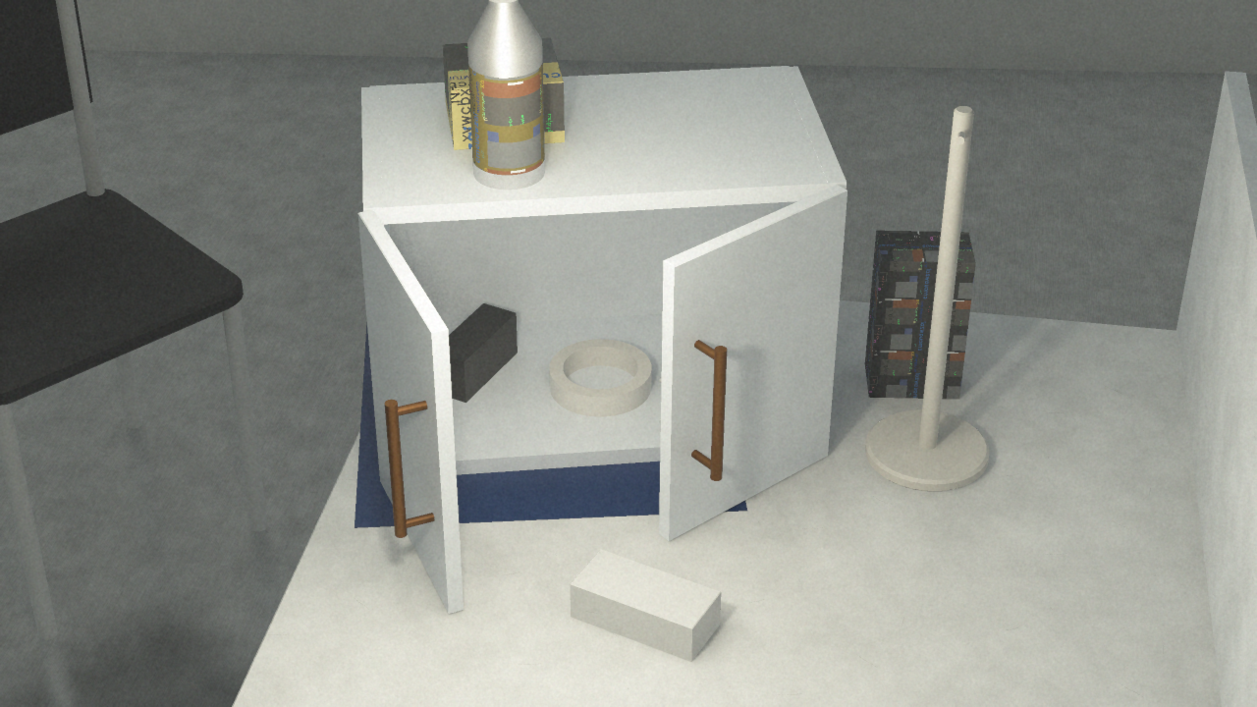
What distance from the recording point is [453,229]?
2.063 metres

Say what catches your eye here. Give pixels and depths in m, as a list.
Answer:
- box (911, 313): 1.995 m
- block (480, 349): 2.011 m

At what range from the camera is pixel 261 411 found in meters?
3.502

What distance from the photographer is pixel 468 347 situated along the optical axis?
6.588 ft

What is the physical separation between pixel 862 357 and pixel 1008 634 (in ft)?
1.441

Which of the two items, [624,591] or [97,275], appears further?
[97,275]

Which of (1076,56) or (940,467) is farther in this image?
(1076,56)

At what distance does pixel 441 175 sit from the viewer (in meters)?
1.818

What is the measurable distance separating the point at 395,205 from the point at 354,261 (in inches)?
85.47

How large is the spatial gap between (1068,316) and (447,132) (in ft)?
6.991

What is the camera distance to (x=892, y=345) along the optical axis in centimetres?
201.7

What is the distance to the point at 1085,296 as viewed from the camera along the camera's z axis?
3.825 m

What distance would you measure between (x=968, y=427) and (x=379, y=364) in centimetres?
59.2

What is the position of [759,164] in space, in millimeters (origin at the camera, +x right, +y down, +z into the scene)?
(120, -173, 1838)

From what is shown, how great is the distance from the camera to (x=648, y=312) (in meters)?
2.149

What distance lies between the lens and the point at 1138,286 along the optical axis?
385.5 cm

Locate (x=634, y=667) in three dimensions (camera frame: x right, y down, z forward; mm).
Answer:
(5, 269, 1722)
